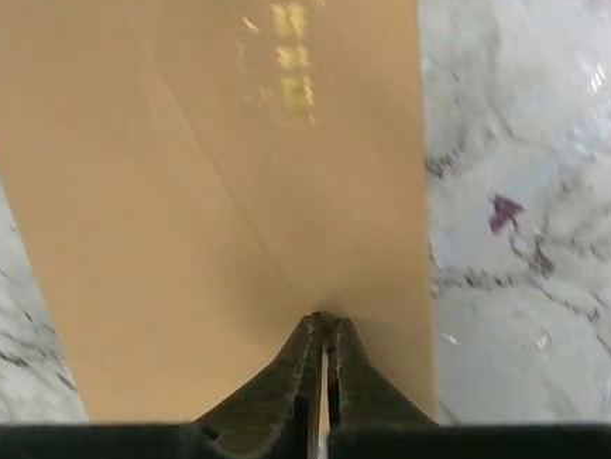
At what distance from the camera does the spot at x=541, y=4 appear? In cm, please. The spot at x=541, y=4 sits about 11.3 cm away.
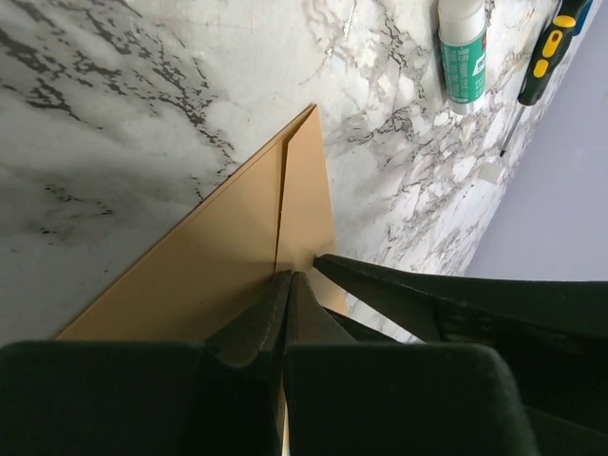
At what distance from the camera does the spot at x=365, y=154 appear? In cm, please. The spot at x=365, y=154 sits about 16.5 cm away.
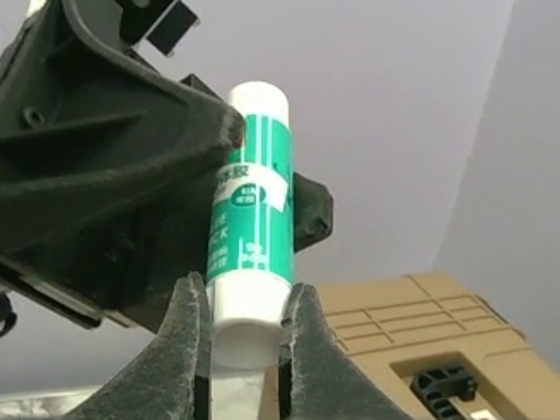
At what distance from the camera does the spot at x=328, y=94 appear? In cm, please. The spot at x=328, y=94 sits about 75.2 cm away.
